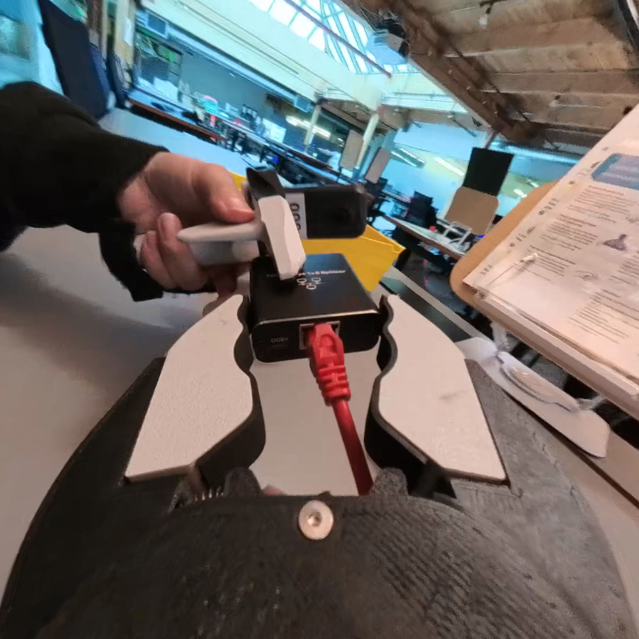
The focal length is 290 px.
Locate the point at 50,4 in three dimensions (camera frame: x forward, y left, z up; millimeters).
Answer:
(789, 750, 878)

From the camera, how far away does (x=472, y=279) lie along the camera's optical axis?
44.5 centimetres

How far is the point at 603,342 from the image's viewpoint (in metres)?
0.34

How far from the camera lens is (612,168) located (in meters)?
0.41

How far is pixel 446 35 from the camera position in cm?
490.4

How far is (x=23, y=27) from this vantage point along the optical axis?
4352 mm

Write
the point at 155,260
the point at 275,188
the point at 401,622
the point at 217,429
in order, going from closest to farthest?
1. the point at 401,622
2. the point at 217,429
3. the point at 275,188
4. the point at 155,260

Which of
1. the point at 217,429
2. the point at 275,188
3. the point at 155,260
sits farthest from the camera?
the point at 155,260

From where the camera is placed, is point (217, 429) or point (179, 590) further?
point (217, 429)

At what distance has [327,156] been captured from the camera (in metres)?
4.89

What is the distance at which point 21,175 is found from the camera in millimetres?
190

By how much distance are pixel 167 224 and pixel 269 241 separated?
0.09m

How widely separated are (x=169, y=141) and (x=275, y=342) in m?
1.33

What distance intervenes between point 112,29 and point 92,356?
6925mm

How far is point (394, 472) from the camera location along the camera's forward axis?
0.06 metres

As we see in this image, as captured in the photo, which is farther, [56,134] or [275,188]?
[56,134]

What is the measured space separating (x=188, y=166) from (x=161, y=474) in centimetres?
18.7

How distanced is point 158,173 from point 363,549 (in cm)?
23.0

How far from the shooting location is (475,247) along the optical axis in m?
0.47

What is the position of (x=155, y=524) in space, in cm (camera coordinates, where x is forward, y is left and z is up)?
(5.3, 3.0, -3.7)

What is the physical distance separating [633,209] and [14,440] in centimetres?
64.0

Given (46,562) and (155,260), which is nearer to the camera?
(46,562)

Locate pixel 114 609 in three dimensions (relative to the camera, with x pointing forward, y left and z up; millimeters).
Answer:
(41, 29, -40)
